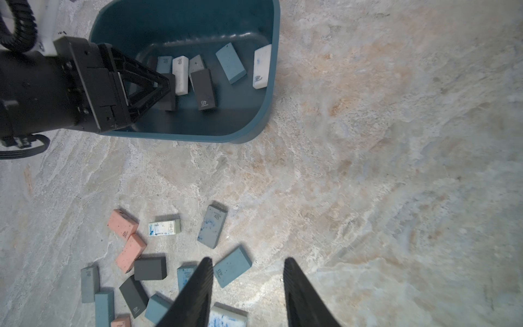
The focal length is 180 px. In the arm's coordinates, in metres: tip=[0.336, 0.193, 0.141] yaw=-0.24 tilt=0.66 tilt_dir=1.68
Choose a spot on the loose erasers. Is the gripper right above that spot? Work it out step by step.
Loose erasers: pixel (150, 267)
Where the gripper would land: (278, 227)
Offset right in the image ≈ -0.168 m
Offset up in the image ≈ -0.054 m
Image right, in the arm's axes = (cos(yaw), sin(yaw)) = (cos(-0.24), sin(-0.24)) = (0.971, -0.238)
Image up, in the arm's axes = (-sin(yaw), cos(yaw)) = (0.238, 0.971)
Move = offset right × image right + offset up × image up = -0.168 × (0.971, -0.238) + (-0.054) × (0.238, 0.971) = (-0.176, -0.012) m
New position = tip + move = (0.336, 0.193) + (-0.176, -0.012) = (0.160, 0.181) m
Distance to move = √((-0.176)² + (-0.012)²) = 0.176 m
Lined up (within 0.02 m)? 0.176 ≥ 0.02, so no
